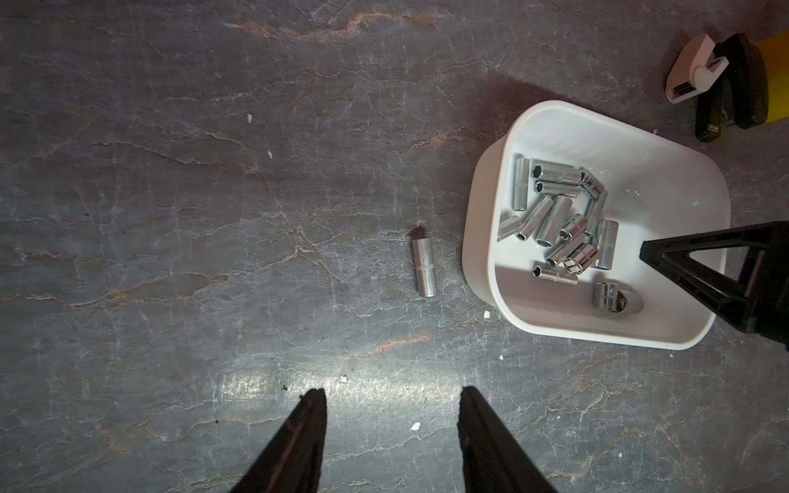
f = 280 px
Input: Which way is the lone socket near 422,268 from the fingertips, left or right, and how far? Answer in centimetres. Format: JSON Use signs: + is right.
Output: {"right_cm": 2.7}
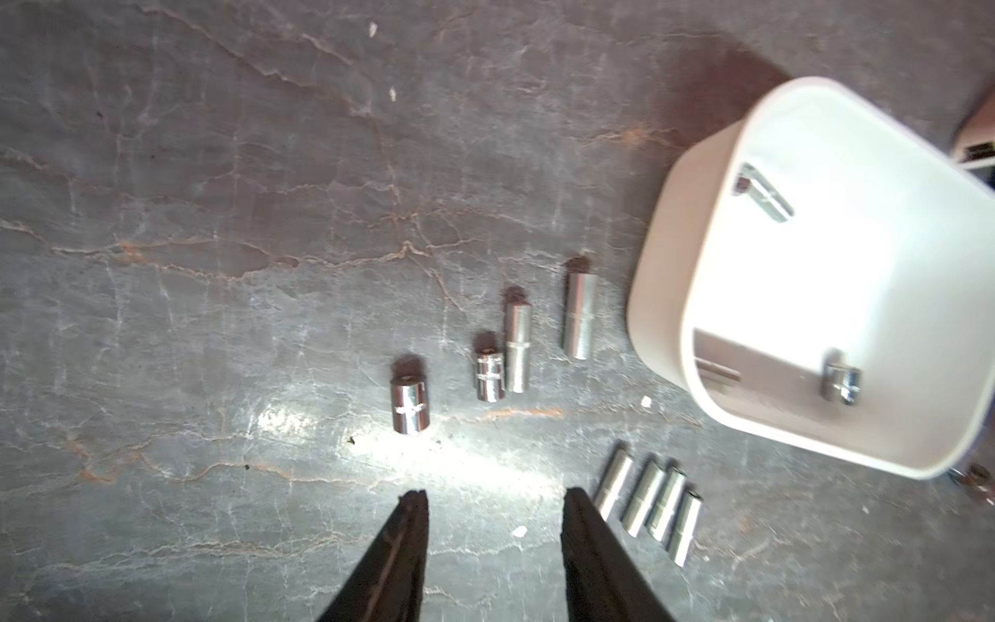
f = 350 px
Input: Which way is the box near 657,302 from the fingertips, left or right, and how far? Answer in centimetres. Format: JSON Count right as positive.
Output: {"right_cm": 8.6}
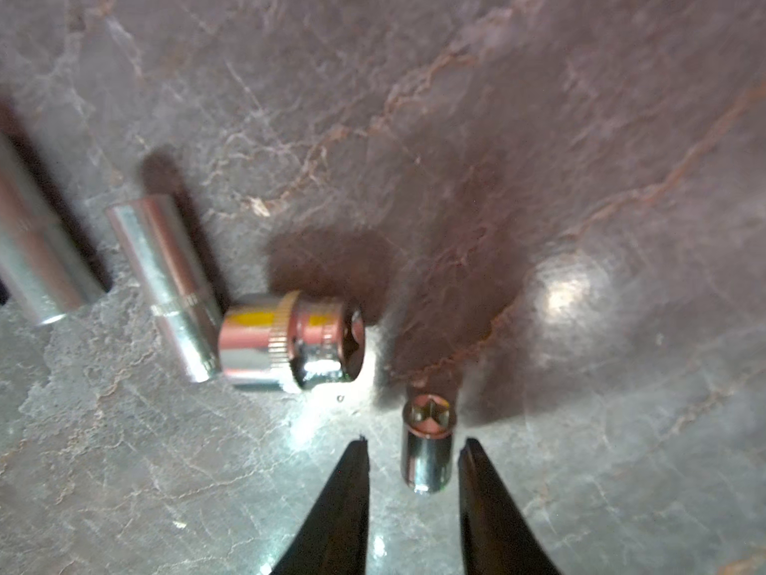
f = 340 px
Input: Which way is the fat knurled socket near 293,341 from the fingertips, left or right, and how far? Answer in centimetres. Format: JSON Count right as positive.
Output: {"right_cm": -2.7}
